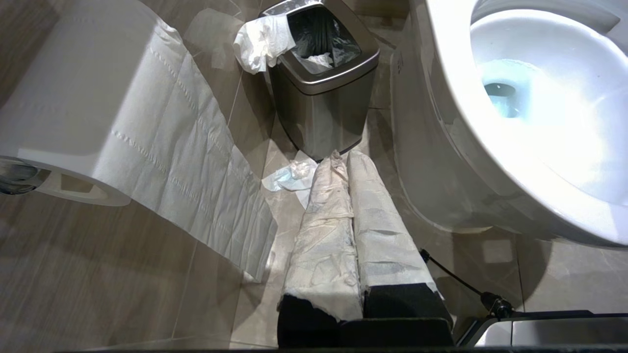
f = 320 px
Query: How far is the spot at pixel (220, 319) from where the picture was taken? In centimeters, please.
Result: It's about 60.5 cm away.
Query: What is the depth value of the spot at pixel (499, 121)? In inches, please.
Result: Somewhere near 14.8 in.
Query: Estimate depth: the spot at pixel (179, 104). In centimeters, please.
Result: Close to 20.1 cm.
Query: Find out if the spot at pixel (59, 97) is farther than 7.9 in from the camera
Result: No
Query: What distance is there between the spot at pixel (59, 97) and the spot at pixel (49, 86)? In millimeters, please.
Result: Roughly 8 mm in a straight line.
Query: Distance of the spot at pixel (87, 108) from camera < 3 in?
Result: No
